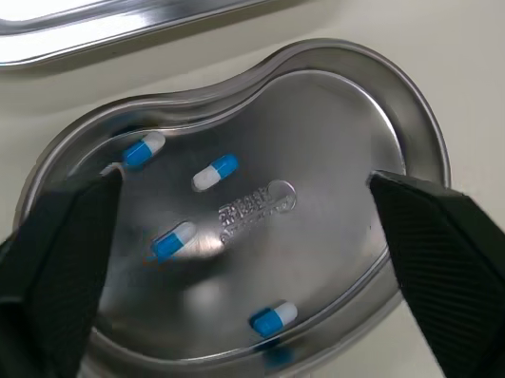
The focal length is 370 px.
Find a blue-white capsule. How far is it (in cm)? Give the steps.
Pixel: (137, 154)
Edge pixels: (125, 163), (163, 135)
Size in pixels = √((163 − 125)² + (163 − 135)²) = 47 px
Physical size ≈ 1.9 cm
Distance from the camera = focal length × physical size / size in pixels = 370 × 1.9 / 47 = 15.0 cm
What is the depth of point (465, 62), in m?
0.203
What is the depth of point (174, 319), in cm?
14.4
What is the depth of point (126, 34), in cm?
13.8
